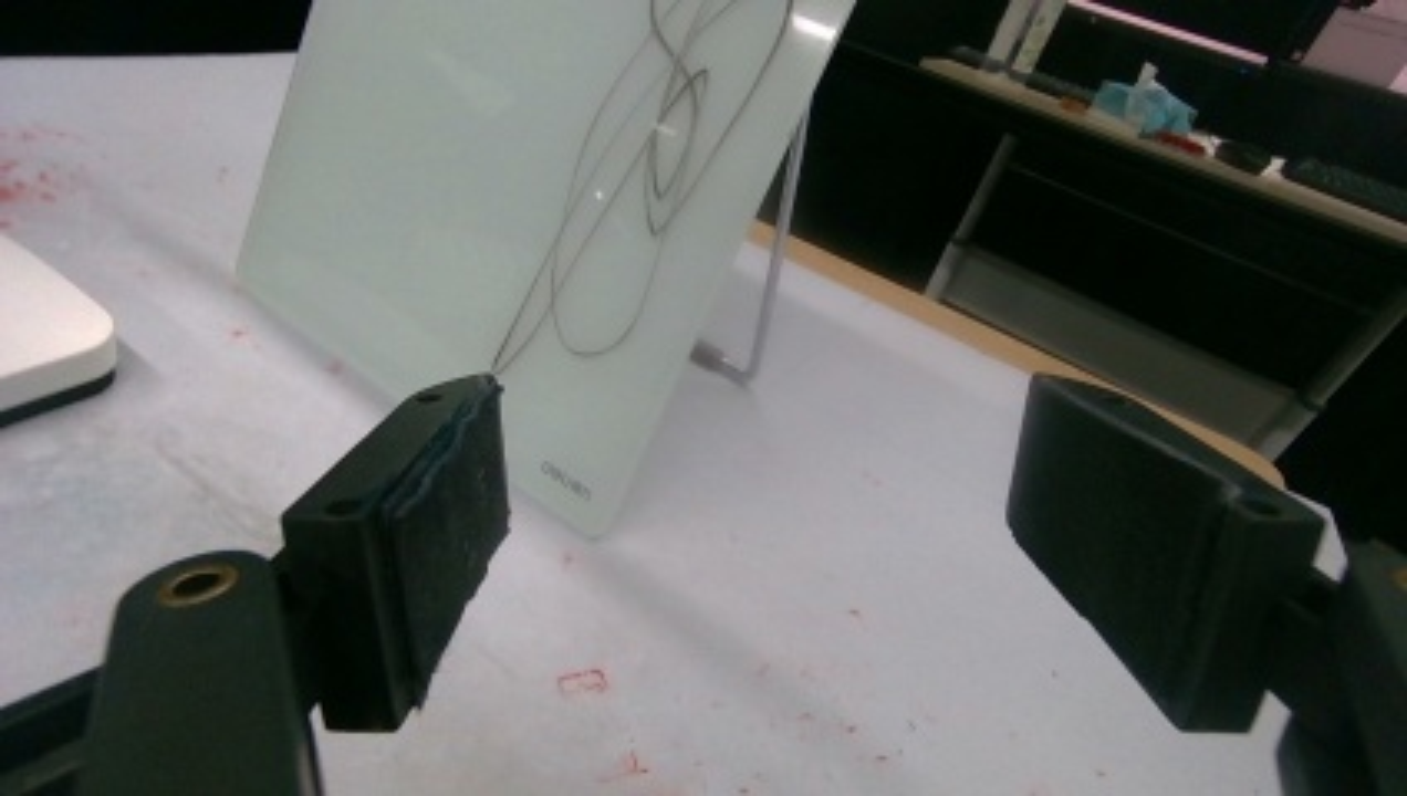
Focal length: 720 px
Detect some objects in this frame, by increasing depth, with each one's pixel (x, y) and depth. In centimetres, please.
- white plastic device: [58, 346]; 23.3 cm
- glass whiteboard: [555, 200]; 25.4 cm
- wooden desk: [814, 578]; 26.7 cm
- black computer mouse: [1246, 157]; 117.0 cm
- tissue box: [1149, 107]; 120.0 cm
- wooden desk: [1322, 276]; 141.9 cm

